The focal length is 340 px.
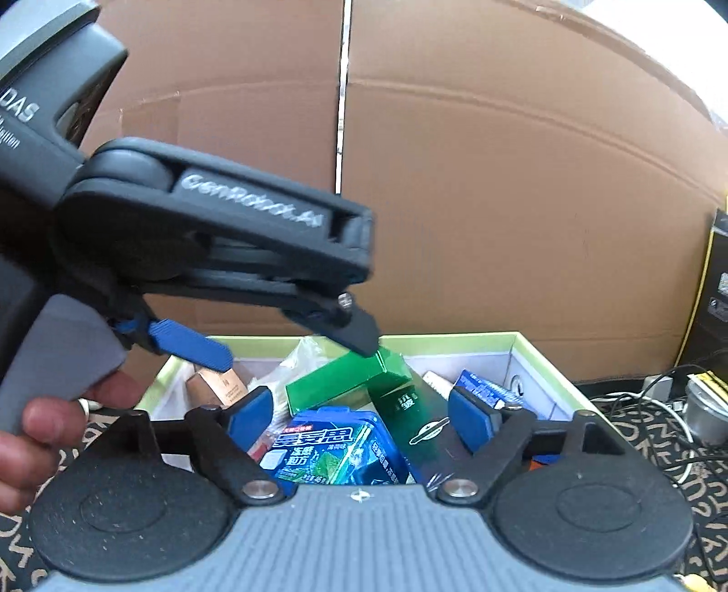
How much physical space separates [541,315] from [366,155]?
229mm

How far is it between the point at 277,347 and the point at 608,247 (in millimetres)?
347

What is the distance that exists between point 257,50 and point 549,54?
0.281 metres

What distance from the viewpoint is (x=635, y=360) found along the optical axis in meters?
0.343

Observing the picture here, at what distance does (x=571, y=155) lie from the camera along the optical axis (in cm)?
26.0

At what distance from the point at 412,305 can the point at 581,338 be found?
8.17 inches

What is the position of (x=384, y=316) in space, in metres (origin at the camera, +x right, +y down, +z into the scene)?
(0.019, 0.008, 0.302)

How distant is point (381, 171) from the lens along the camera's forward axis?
264mm

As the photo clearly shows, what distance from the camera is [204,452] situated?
0.067 meters

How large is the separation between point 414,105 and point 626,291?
31.2 centimetres

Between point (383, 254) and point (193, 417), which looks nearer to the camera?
point (193, 417)

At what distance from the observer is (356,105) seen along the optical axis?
0.805ft

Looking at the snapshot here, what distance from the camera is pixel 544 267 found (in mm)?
295

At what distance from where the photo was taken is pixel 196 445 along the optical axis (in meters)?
0.069

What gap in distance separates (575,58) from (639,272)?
25.5 centimetres

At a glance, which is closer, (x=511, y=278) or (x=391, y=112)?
(x=391, y=112)

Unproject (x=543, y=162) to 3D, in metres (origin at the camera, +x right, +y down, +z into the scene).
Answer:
(0.169, -0.137, 0.263)

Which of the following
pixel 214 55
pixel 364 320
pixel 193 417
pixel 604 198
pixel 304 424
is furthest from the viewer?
pixel 604 198

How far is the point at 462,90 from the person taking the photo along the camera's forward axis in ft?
0.795

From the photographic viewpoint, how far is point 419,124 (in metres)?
0.252

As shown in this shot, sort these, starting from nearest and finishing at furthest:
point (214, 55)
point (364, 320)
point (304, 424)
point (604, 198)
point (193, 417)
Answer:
point (193, 417) < point (364, 320) < point (304, 424) < point (214, 55) < point (604, 198)

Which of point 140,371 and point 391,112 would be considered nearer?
point 391,112

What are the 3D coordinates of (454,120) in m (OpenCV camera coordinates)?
(0.079, -0.161, 0.251)
